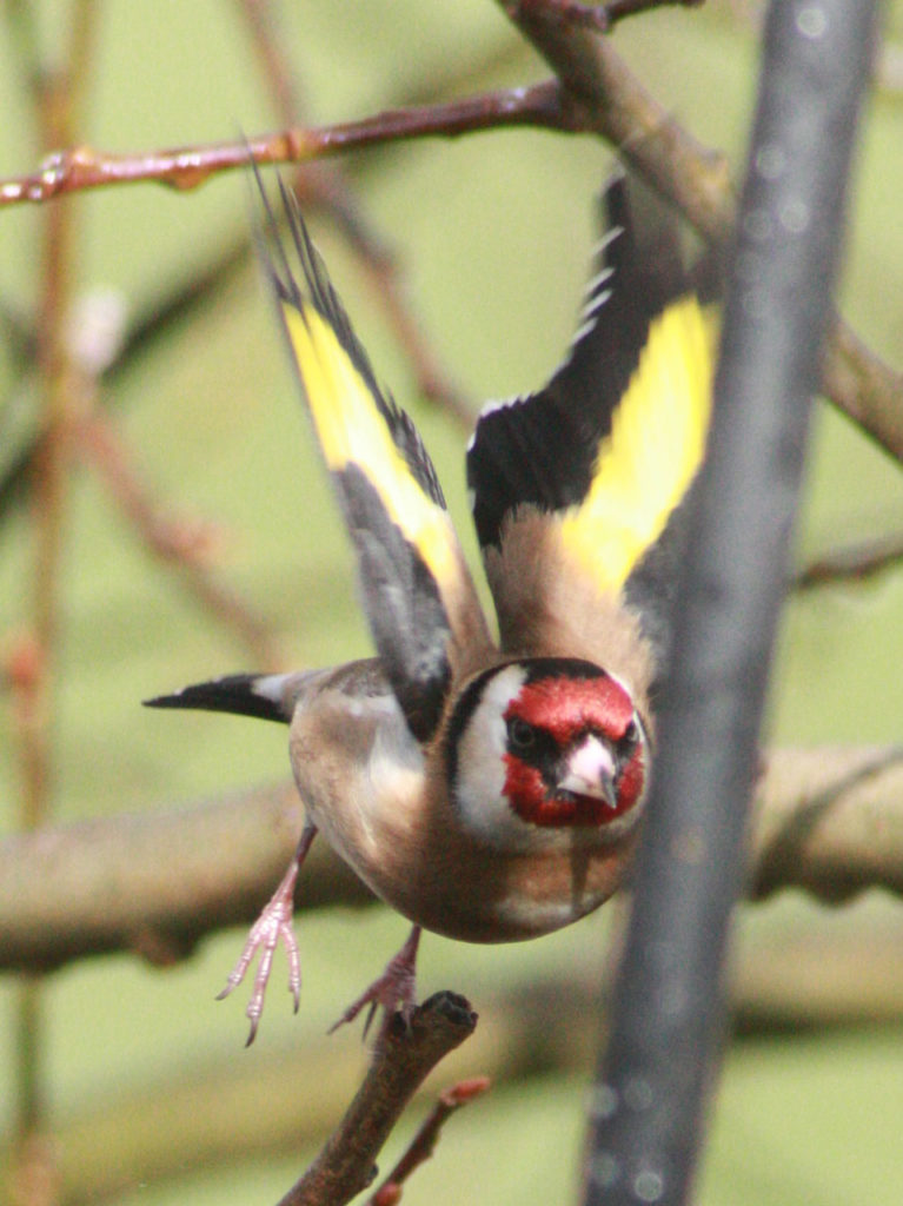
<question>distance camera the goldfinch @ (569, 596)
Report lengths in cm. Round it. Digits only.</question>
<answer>32</answer>
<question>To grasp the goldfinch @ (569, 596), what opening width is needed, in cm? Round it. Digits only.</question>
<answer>6</answer>
